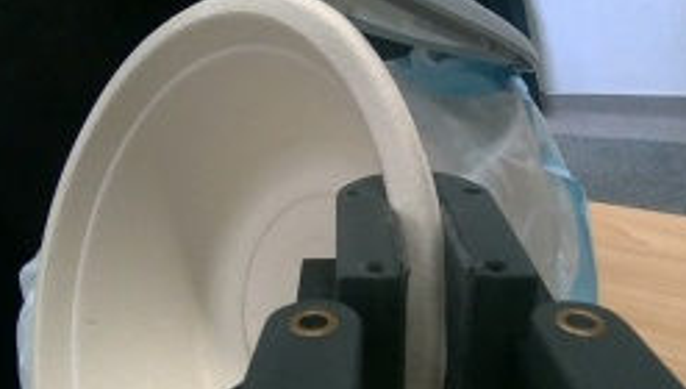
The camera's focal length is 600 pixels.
How far away does the surface at <18, 18> sit from the point where this was shot? Measure in cm. No need to be exact. Just the number. 117
Find the depth of the surface at <451, 9>. Measure in cm. No need to be exact. Just the number. 19
From where this photo was taken, how far away is the bowl at pixel <198, 204>? Measure in cm. No need to be exact. Just the number. Don't guess: give 'missing' if it isn't shown. 20
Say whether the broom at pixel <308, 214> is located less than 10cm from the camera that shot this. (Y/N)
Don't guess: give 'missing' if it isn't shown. missing
